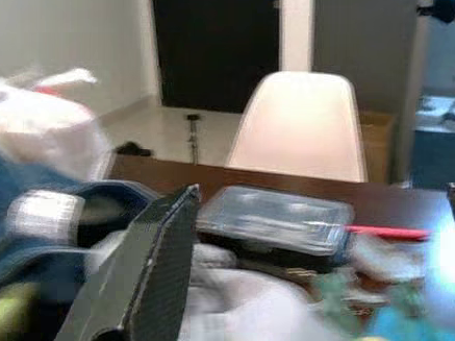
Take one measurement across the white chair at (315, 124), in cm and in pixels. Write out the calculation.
True span ~ 29.4 cm
Endpoints: (242, 116), (361, 130)
Span in the image = sqrt((361 - 242)**2 + (130 - 116)**2) = 120 px
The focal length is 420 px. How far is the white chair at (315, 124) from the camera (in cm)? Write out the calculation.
Depth = focal length * true span / span in the image = 420 * 29.4 / 120 = 102.9 cm
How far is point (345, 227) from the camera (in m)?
0.440
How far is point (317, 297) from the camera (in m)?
0.397
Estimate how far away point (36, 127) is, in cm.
45.4
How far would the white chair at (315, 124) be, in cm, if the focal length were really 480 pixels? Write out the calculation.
Depth = focal length * true span / span in the image = 480 * 29.4 / 120 = 117.6 cm
